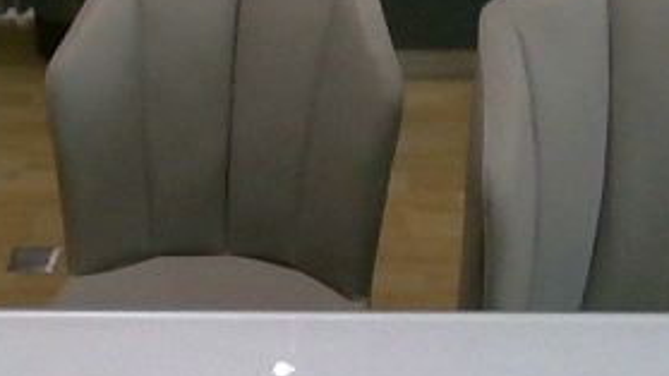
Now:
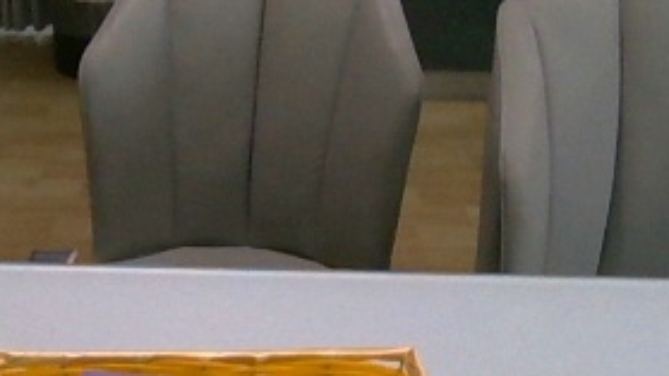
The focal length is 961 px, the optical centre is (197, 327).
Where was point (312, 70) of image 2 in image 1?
[287, 79]
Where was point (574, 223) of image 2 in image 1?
[562, 234]
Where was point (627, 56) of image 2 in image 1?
[616, 62]
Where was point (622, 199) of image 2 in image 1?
[612, 213]
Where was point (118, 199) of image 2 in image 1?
[89, 215]
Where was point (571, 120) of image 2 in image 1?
[558, 132]
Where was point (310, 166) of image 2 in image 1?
[287, 178]
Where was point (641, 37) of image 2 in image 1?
[631, 42]
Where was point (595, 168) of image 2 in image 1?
[584, 182]
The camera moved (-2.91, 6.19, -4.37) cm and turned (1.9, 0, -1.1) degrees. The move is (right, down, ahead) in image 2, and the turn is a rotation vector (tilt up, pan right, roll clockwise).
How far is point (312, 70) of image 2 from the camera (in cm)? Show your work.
Match in image 1: (287, 79)
Lens distortion: small
Without the rotation = (287, 79) rotated by (-1.9, 0, 1.1) degrees = (291, 114)
Parallax in y = 114 - 70 = 44 px
Pixels from centre = 114 - 327 = -213 px
Depth = (focal length · move down - pixels from centre · move ahead) / parallax = (961 · 6.19 - (-213) · (-4.37)) / 44 = (5948.59 - 930.81) / 44 = 5017.78 / 44 = 114.0 cm
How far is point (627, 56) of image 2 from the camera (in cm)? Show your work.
Match in image 1: (616, 62)
Lens distortion: small
Without the rotation = (616, 62) rotated by (-1.9, 0, 1.1) degrees = (617, 104)
Parallax in y = 104 - 56 = 48 px
Pixels from centre = 104 - 327 = -223 px
Depth = (focal length · move down - pixels from centre · move ahead) / parallax = (961 · 6.19 - (-223) · (-4.37)) / 48 = (5948.59 - 974.51) / 48 = 4974.08 / 48 = 103.6 cm
